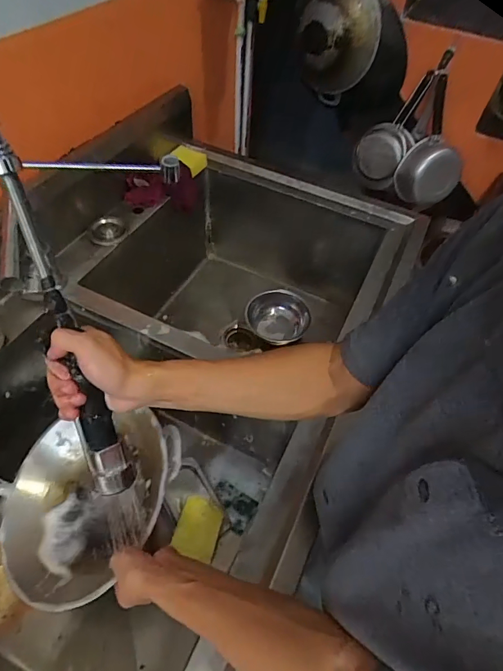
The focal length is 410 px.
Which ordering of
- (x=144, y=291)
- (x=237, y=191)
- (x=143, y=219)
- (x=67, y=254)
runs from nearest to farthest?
(x=67, y=254)
(x=143, y=219)
(x=237, y=191)
(x=144, y=291)

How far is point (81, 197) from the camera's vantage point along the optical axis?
92.2cm

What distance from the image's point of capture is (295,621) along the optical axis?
374mm

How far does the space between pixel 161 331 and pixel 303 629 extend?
1.680ft

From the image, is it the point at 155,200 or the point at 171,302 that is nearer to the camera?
the point at 155,200

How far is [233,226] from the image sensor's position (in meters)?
1.23

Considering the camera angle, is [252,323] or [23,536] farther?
[252,323]

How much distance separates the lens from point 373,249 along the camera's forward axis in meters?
1.16

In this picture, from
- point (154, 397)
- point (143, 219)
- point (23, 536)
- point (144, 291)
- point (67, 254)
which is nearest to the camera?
point (154, 397)

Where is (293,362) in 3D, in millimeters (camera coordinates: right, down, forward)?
(47, 30, 457)

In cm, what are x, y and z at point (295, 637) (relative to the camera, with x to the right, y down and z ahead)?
(3.9, 26.8, 36.4)

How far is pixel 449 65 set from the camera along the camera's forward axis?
3.729ft

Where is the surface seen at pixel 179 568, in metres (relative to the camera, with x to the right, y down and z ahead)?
(-0.082, 0.265, 0.465)

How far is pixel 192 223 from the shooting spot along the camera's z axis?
1177 millimetres

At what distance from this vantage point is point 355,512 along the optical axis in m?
0.40

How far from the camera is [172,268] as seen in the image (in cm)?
124.6

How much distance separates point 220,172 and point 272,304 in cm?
38.2

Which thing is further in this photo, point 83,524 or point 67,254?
point 67,254

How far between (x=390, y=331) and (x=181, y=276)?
0.98 m

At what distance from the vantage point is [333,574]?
387mm

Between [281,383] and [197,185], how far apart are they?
0.81m

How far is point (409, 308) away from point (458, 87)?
44.66 inches

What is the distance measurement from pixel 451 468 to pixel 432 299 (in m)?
0.14
